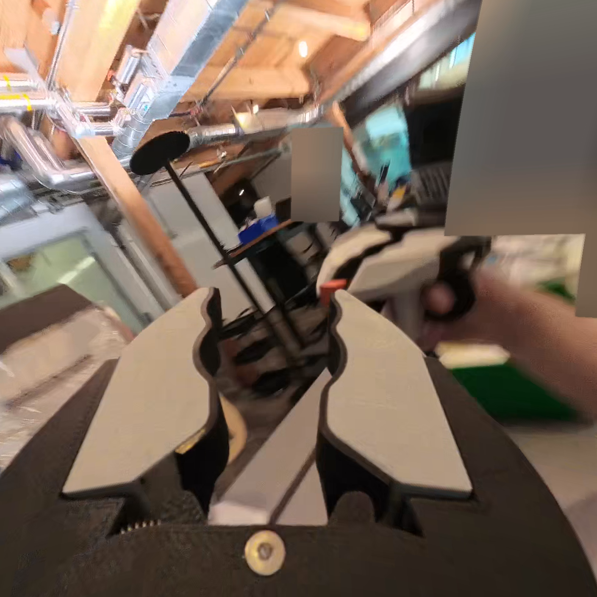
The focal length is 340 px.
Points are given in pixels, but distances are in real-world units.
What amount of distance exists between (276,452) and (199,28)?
2825 millimetres

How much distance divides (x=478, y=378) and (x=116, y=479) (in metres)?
0.49

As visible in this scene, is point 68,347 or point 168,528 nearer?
point 168,528

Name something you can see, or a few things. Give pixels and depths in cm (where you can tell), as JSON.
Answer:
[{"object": "red block", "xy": [331, 286]}, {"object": "green bin", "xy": [508, 392], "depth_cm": 45.8}, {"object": "black floor lamp", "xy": [160, 153], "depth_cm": 202.4}]

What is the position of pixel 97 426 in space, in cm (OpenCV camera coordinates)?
(-4.3, 2.7, 6.8)

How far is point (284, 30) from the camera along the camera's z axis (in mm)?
4700

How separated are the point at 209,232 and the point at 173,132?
578mm

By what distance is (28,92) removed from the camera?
243.0cm

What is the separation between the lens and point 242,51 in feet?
11.26

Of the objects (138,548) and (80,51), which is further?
(80,51)

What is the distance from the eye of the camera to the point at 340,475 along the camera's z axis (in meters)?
0.07

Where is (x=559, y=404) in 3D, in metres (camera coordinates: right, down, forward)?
(0.314, 0.132, 0.433)

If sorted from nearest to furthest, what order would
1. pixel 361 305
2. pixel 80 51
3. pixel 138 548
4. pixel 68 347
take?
1. pixel 138 548
2. pixel 361 305
3. pixel 68 347
4. pixel 80 51

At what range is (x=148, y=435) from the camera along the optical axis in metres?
0.07

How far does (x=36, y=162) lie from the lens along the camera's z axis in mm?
2741

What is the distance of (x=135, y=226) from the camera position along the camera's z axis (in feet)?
10.02

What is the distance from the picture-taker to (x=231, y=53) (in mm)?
4409
